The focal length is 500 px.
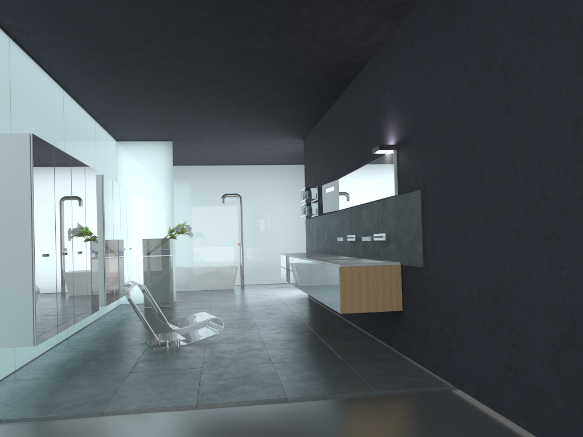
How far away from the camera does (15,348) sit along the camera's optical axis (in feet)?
18.6

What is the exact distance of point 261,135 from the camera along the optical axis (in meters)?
11.5

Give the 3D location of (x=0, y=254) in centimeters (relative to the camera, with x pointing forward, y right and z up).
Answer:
(520, -299, -25)

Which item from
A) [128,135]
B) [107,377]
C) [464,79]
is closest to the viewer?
[464,79]

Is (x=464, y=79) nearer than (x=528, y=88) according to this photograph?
No

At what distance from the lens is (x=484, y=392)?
4063mm

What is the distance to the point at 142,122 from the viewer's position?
9941mm

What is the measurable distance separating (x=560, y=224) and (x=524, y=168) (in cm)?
53

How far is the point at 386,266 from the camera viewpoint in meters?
5.80

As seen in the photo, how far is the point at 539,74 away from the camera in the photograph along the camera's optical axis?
3.27 metres

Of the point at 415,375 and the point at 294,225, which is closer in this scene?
the point at 415,375

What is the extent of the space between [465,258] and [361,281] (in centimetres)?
163

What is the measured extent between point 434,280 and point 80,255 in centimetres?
476

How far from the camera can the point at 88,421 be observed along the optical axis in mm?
4018

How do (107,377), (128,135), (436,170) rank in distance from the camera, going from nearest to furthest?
(436,170)
(107,377)
(128,135)

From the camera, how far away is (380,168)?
639 centimetres

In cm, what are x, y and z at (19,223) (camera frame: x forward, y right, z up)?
(523, -282, 6)

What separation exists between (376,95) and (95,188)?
14.8ft

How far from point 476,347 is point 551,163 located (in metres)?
1.72

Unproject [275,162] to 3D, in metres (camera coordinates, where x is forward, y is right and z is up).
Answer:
(15.61, -0.48, 2.07)

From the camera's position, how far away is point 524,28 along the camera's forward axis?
3.41 m

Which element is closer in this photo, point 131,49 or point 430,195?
point 430,195

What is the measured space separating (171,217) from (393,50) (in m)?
7.30
